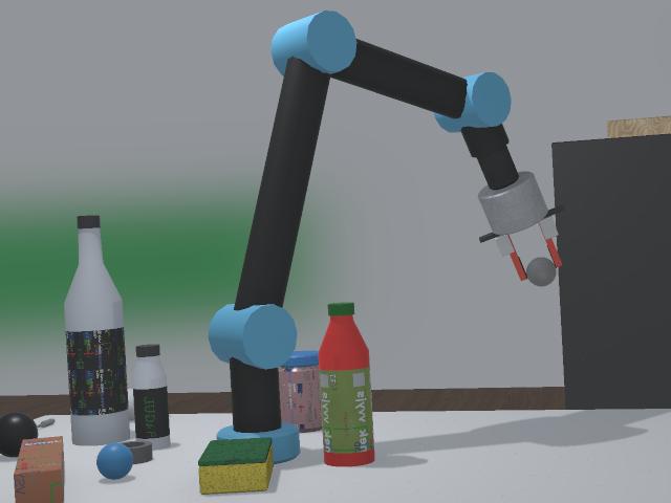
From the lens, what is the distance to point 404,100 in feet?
4.426

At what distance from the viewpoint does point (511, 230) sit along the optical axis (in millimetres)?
1435

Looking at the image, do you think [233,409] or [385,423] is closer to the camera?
[233,409]

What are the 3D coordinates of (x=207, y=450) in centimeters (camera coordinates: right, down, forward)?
(-13.7, 21.2, 109.5)

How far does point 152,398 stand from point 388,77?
503mm

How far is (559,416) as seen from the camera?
136.5 centimetres

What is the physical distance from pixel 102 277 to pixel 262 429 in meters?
0.334

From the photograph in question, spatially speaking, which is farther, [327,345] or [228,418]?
[228,418]

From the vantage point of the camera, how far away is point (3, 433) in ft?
4.159

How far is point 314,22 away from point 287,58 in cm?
5.9

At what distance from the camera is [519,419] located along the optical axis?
1.358 meters

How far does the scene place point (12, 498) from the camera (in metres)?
1.075

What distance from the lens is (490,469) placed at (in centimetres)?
108.3

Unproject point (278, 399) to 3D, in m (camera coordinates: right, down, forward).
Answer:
(-0.067, 0.173, 1.199)

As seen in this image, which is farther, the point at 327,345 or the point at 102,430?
the point at 102,430

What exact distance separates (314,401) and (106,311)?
296 millimetres

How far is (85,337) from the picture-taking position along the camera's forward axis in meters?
1.339
